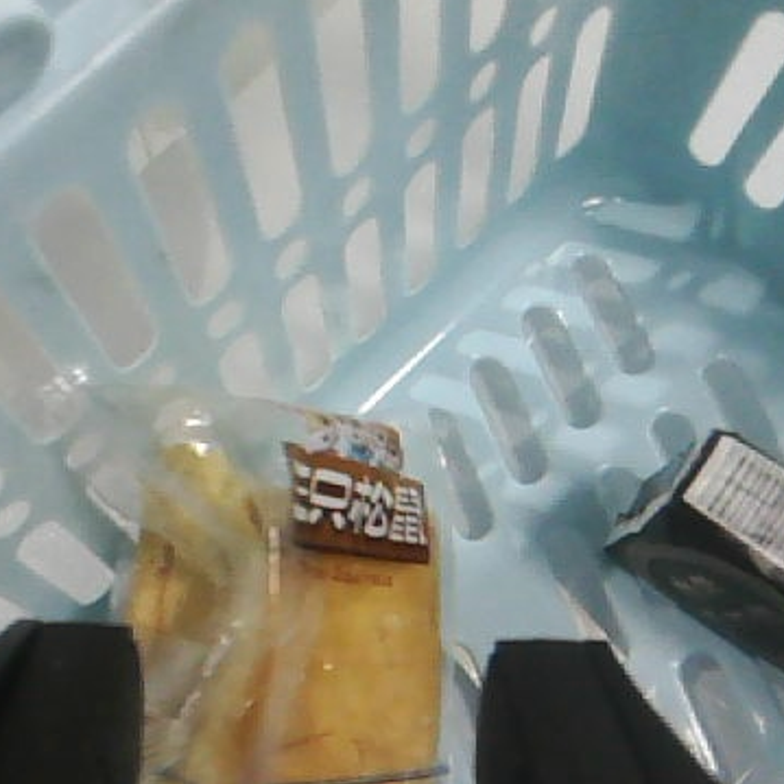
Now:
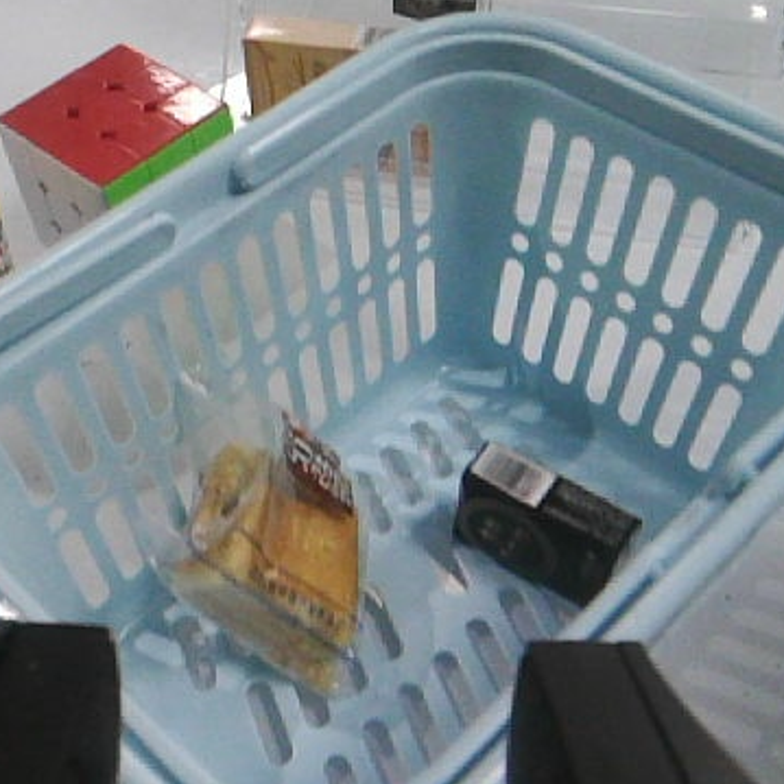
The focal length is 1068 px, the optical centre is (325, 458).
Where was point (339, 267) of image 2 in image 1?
[440, 59]
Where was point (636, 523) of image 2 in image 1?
out of view
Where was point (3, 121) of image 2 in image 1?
out of view
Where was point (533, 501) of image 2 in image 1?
out of view
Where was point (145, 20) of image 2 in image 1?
out of view
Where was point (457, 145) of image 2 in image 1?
out of view
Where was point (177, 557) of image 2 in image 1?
hidden
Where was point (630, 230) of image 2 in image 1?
out of view
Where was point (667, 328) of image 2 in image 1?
out of view
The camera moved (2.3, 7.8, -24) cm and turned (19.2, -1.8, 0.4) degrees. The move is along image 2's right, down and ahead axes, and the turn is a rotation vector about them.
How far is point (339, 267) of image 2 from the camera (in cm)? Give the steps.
Same point in image 1: (440, 59)
Lens distortion: small
Corrected for the turn = (440, 59) rotated by (-19.2, 1.8, -0.4) degrees = (465, 432)
Shift in y = 432 - 267 = 165 px
Pixels from centre = 432 - 458 = -26 px
Depth = (focal length × move down - pixels from centre × move ahead) / shift = (1068 × 7.8 - (-26) × (-24)) / 165 = (8330.4 - 624) / 165 = 7706.4 / 165 = 46.7 cm
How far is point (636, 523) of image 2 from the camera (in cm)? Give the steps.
Same point in image 1: out of view, so can't triangulate
Depth by eye ≈ 43.5 cm
